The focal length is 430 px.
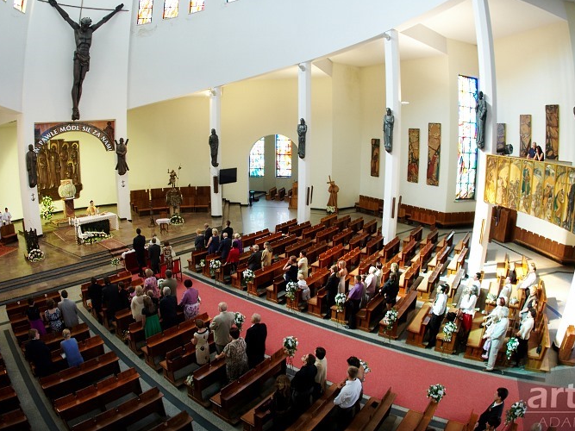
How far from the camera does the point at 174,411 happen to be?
6.20 m

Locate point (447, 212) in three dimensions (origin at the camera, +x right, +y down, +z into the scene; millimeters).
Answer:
(6140, -128, 16893)

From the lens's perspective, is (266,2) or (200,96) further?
(200,96)

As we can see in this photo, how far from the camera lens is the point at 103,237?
14268 mm

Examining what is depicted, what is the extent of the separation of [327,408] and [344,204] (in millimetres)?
14920

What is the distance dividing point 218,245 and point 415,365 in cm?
620

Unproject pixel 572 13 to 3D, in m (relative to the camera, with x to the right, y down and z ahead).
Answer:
(8.09, -5.75, 12.41)

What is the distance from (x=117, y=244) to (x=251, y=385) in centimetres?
903

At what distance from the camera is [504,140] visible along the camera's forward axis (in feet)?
50.0

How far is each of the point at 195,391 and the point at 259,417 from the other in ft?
4.04

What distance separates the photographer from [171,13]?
16303 mm

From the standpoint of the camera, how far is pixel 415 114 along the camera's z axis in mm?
17483

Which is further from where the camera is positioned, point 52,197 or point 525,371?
point 52,197

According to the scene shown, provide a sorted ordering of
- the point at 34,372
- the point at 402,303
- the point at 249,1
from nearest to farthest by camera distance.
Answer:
the point at 34,372 → the point at 402,303 → the point at 249,1

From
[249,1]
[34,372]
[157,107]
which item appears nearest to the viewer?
[34,372]

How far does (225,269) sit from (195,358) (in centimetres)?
395

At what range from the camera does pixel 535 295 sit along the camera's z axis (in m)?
8.78

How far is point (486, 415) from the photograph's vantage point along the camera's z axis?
5.01m

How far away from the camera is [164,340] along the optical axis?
7.33 meters

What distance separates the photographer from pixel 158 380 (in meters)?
6.90

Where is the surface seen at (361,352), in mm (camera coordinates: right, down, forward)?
(1295, 2400, 7774)

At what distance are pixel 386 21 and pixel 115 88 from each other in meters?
10.3
